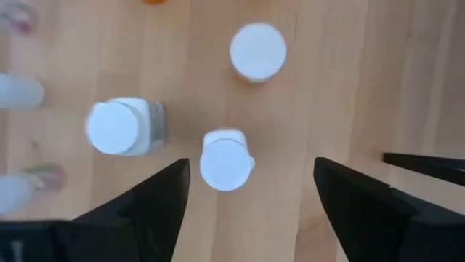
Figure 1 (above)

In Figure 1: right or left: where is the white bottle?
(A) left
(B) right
A
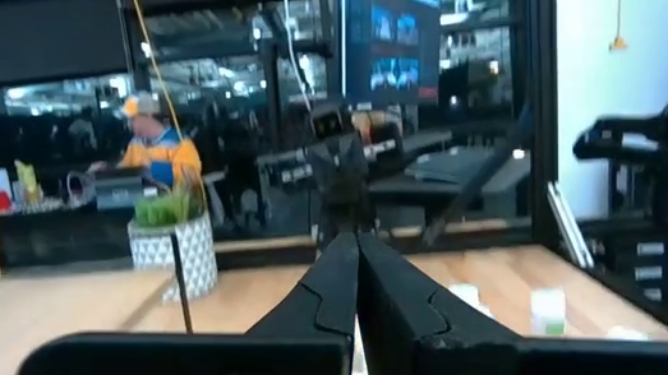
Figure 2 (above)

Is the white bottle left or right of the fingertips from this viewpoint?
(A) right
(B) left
A
